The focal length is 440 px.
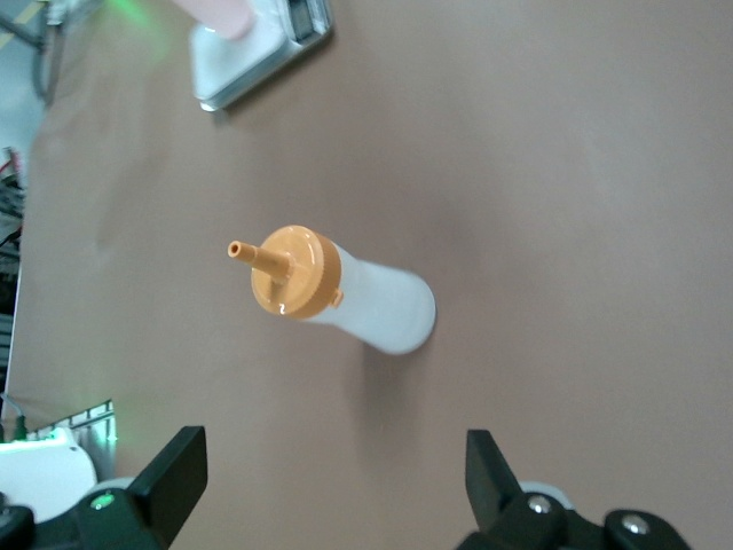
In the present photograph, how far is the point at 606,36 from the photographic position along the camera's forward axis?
361 millimetres

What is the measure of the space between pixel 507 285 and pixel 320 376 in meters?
0.19

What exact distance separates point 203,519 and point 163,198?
407 millimetres

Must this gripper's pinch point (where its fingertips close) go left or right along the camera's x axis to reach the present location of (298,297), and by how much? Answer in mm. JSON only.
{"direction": "left", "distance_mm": 28}

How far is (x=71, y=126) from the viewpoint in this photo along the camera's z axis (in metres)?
0.82

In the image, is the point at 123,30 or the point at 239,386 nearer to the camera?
the point at 239,386

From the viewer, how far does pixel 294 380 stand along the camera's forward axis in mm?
421

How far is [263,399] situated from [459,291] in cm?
21.9

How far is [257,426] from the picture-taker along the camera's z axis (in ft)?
1.40

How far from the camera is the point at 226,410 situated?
17.80 inches

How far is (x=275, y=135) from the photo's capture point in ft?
1.74

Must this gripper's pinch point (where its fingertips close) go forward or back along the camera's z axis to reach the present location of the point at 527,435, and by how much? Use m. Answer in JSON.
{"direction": "forward", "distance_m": 0.147}

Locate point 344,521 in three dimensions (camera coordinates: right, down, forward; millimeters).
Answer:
(-21, 200, 360)

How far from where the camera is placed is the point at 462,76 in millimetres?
421

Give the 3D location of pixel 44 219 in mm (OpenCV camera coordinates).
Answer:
(-568, -100, 767)

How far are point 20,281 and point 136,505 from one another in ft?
2.77

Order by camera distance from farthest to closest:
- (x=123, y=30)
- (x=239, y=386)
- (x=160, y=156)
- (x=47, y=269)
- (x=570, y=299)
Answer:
(x=123, y=30), (x=47, y=269), (x=160, y=156), (x=239, y=386), (x=570, y=299)

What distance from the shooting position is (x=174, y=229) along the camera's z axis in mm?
577

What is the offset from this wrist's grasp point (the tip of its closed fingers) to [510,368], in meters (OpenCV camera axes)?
(0.116, 0.008, 0.165)

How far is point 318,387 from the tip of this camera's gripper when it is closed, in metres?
0.25

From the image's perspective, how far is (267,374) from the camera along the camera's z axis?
17.29 inches

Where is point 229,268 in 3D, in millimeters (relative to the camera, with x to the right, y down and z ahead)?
(-160, -9, 508)

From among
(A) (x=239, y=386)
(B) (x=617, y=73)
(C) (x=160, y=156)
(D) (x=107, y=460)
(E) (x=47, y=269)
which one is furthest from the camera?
(E) (x=47, y=269)

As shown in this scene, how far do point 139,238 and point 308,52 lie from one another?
1.109ft

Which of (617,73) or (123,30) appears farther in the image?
(123,30)

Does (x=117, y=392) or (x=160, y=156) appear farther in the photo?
(x=160, y=156)

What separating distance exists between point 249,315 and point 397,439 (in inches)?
8.31
